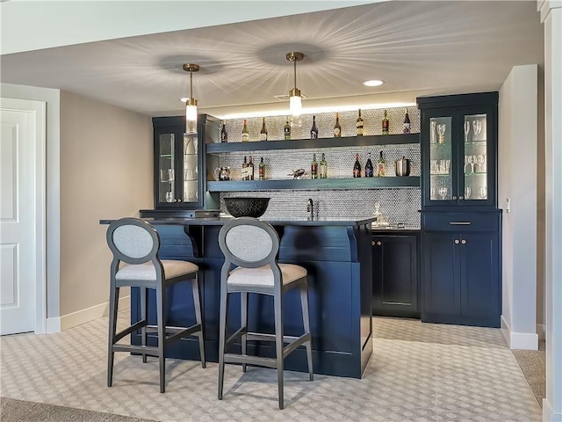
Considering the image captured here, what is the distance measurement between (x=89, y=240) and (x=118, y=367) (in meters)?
1.82

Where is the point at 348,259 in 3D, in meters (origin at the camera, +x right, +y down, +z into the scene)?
(0.46, 0.33, 3.16)

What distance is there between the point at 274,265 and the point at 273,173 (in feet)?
10.1

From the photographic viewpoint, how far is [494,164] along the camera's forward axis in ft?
14.8

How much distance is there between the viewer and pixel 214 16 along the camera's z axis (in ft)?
9.32

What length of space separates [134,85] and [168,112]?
125 centimetres

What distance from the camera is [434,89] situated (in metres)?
4.40

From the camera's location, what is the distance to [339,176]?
542 centimetres

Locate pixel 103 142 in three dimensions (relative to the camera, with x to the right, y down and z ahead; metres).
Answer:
(-1.92, -0.73, 4.98)

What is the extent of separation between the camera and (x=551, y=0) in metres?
2.26

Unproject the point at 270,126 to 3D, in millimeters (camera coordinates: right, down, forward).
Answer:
(-126, -1054, 5746)

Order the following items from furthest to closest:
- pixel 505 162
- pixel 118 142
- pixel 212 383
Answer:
pixel 118 142 > pixel 505 162 > pixel 212 383

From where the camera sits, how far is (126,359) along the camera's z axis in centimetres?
355

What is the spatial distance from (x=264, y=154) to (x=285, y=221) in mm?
2775

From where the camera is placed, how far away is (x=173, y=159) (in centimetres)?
571

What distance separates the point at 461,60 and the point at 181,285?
2759 mm

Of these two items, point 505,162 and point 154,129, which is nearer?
point 505,162

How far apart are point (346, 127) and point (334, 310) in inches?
111

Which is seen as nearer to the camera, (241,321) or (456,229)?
(241,321)

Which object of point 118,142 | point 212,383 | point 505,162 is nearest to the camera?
point 212,383

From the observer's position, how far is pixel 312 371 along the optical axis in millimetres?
3088

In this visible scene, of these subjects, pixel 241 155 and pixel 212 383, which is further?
pixel 241 155

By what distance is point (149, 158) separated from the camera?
5781 millimetres
